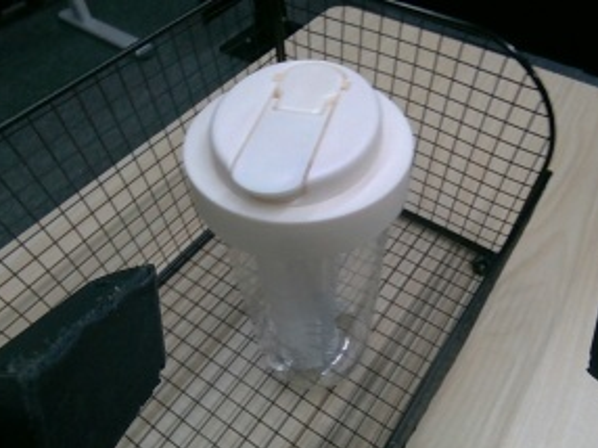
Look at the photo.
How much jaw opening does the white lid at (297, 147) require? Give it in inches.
approximately 3.1 inches

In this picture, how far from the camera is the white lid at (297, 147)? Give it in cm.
approximately 14.8 centimeters

